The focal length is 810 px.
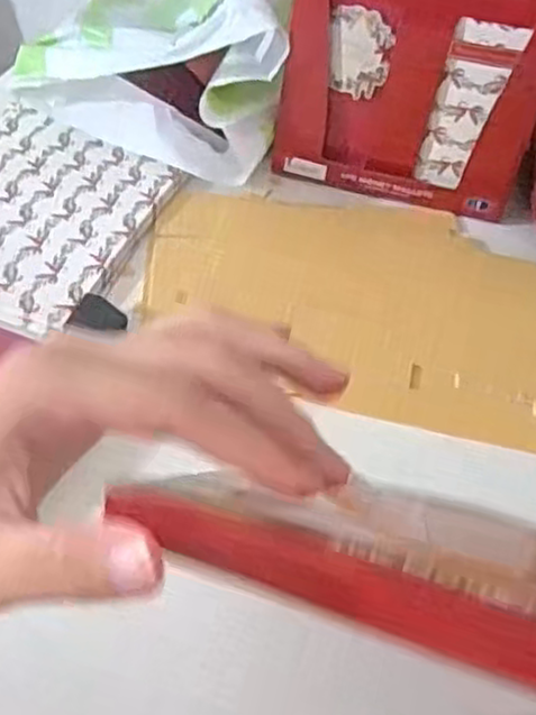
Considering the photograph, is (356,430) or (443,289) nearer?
(356,430)

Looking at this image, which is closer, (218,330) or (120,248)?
(218,330)

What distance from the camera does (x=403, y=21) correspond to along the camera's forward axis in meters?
0.593

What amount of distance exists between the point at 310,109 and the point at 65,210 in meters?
0.218

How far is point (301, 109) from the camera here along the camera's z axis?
2.168 ft

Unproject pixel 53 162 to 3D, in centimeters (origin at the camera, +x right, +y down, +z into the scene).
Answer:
(-18.3, -16.7, 67.2)

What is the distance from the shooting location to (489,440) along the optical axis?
521 mm

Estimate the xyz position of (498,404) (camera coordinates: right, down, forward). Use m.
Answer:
(0.150, 0.030, 0.540)

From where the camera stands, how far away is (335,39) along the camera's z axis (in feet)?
2.002

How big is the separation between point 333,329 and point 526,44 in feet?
0.816

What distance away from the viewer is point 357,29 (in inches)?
23.56

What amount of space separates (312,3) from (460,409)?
319 millimetres

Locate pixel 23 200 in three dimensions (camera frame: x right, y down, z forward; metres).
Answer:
(-0.196, -0.126, 0.631)

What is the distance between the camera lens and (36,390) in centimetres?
20.0

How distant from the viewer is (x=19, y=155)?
675 mm

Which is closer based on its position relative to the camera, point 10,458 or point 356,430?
point 10,458

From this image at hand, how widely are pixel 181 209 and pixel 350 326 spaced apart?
174mm

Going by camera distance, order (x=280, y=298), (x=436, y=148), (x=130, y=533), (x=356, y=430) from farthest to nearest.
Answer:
(x=436, y=148) → (x=280, y=298) → (x=356, y=430) → (x=130, y=533)

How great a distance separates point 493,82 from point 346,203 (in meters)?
0.155

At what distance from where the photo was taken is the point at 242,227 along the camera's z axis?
644 millimetres

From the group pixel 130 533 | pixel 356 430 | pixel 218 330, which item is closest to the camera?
pixel 130 533

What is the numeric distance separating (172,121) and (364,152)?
0.165m

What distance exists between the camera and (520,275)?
0.631 m
